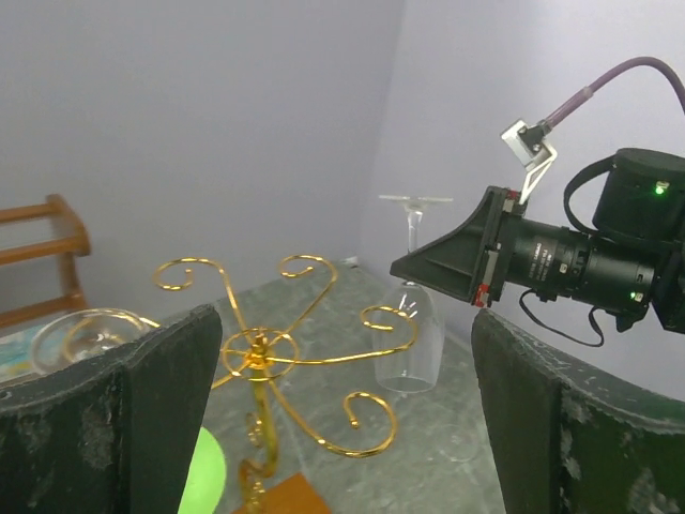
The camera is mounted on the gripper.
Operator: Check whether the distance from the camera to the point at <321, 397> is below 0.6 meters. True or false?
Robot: false
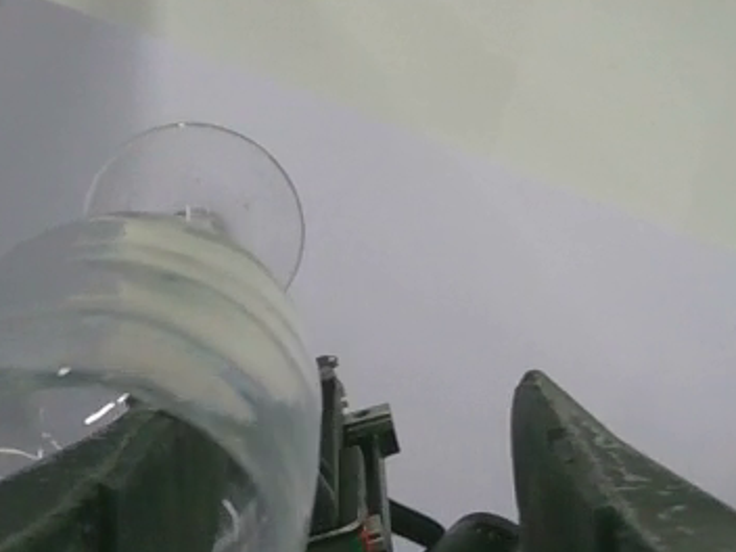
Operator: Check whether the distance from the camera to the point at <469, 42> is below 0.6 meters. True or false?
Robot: false
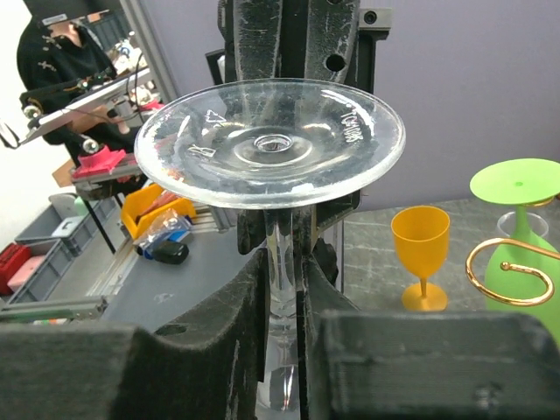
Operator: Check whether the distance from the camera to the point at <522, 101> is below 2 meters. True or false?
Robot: true
